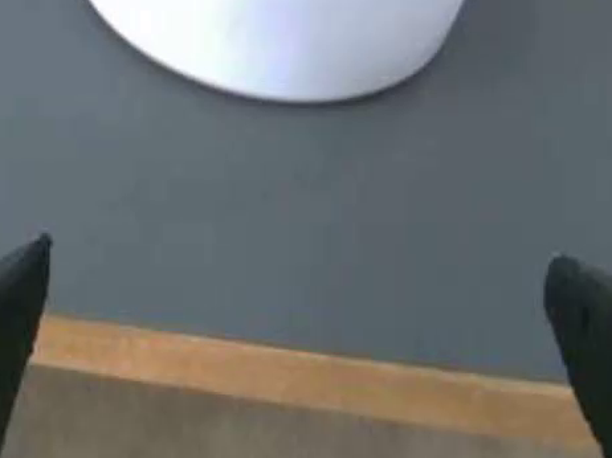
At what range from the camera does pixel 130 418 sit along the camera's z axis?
3.349 ft

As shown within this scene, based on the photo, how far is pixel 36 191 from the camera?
219mm

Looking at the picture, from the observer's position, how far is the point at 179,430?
3.363ft

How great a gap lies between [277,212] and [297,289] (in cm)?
2.8

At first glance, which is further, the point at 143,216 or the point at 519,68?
the point at 519,68

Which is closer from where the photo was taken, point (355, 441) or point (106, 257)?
point (106, 257)

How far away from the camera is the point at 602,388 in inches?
4.45

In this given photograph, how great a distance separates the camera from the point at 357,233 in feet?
0.777

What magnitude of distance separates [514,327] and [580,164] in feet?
0.283

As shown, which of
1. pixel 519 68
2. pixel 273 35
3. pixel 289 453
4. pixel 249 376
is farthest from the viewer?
pixel 289 453

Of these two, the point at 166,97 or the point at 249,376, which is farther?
the point at 166,97

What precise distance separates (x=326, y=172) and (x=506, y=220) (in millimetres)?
70

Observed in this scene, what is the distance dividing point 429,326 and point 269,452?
85.8 cm

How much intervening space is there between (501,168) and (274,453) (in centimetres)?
82.8

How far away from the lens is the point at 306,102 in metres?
0.273

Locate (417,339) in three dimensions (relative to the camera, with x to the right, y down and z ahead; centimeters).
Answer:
(3.6, 2.7, 21.5)

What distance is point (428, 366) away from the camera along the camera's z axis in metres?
0.210

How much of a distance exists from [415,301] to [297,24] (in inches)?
3.40

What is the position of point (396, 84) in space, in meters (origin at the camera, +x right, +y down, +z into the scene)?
(0.038, -0.047, 0.288)

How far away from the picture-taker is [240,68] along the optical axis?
0.835 feet

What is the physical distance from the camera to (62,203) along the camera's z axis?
8.61 inches

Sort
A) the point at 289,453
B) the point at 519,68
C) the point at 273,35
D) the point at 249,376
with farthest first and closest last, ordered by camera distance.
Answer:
the point at 289,453, the point at 519,68, the point at 273,35, the point at 249,376

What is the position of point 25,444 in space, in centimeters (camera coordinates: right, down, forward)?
(-43.9, 25.2, 96.2)
